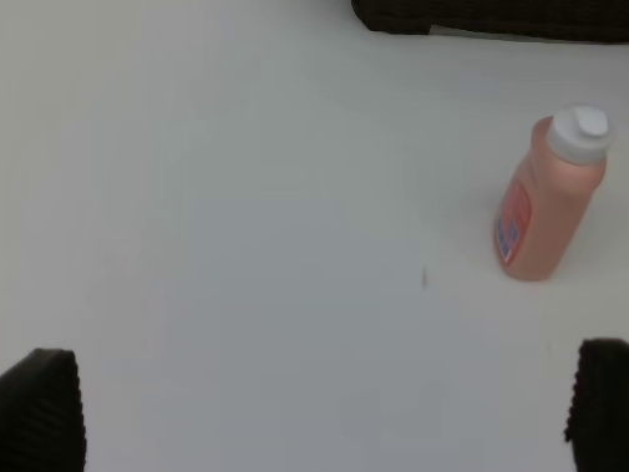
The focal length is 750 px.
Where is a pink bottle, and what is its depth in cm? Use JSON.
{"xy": [556, 179], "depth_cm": 34.2}
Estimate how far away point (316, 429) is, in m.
0.361
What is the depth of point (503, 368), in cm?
38.1
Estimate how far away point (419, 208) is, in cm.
44.1
